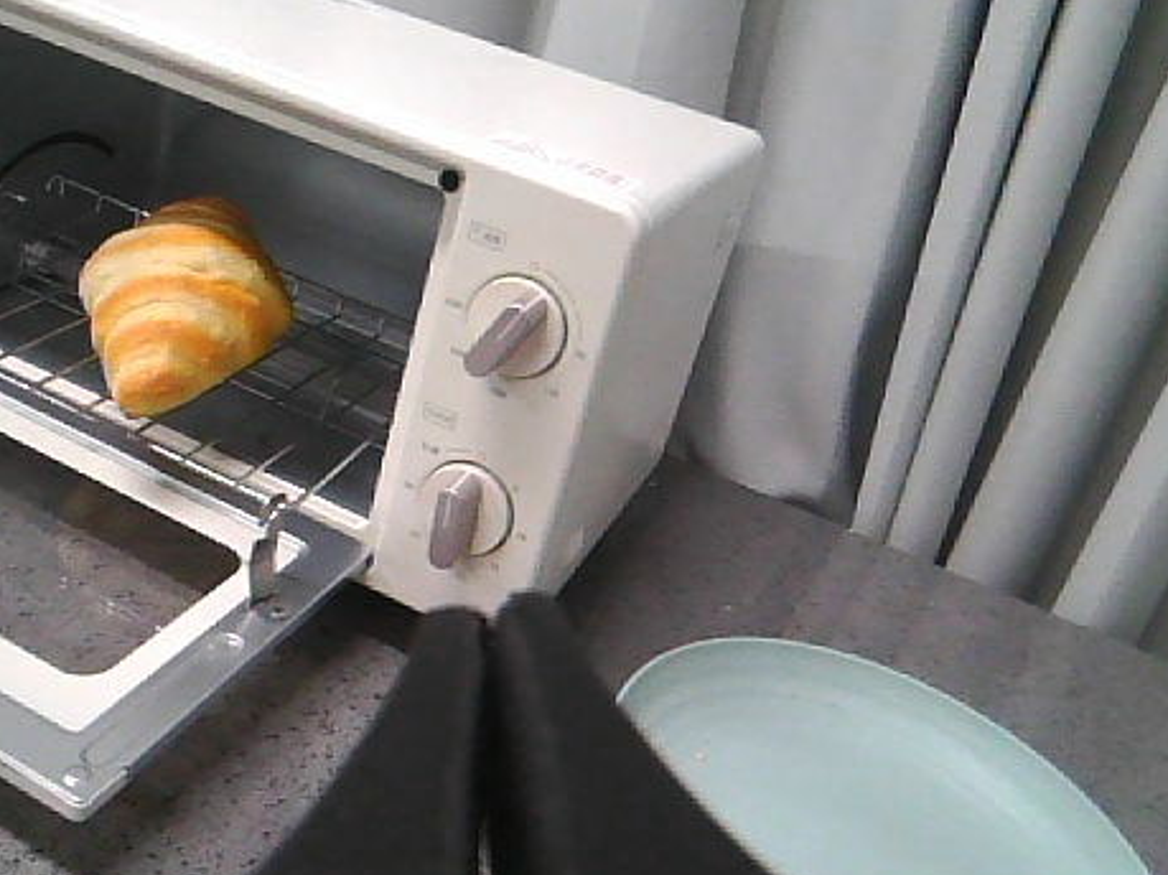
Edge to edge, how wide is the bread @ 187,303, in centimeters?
8.0 cm
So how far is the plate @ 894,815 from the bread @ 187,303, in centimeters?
33.8 cm
